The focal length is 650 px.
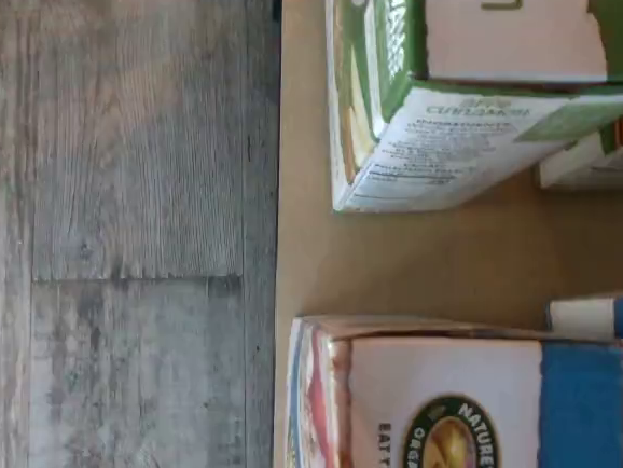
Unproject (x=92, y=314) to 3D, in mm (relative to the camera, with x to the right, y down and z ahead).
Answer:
(-139, 51, 416)

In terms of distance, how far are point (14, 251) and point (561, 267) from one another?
1.083 feet

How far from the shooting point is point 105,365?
0.412 m

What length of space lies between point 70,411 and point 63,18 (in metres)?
0.254

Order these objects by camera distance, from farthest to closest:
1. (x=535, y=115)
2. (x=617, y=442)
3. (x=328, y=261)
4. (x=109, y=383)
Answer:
(x=109, y=383), (x=328, y=261), (x=535, y=115), (x=617, y=442)

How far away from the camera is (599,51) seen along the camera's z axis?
5.78 inches

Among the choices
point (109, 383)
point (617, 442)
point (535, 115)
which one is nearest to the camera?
point (617, 442)

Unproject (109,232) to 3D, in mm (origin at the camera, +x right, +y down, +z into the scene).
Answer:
(-130, -1, 423)

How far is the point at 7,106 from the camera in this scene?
43.4 cm

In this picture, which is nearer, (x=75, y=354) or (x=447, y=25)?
(x=447, y=25)

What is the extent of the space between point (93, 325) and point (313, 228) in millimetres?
167

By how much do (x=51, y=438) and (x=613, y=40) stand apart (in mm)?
385

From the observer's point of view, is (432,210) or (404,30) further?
(432,210)

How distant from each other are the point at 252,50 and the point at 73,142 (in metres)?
0.131

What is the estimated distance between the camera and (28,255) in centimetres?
42.1

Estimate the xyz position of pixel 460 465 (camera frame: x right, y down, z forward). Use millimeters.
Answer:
(32, 50, 138)

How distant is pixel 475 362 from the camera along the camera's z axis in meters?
0.139

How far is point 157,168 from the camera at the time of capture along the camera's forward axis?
42.9 centimetres

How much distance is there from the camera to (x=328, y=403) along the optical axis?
0.493 feet

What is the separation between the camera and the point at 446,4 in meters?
0.146

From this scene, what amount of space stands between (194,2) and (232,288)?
19.3 cm

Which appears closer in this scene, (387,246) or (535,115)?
(535,115)

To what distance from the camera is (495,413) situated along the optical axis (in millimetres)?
139
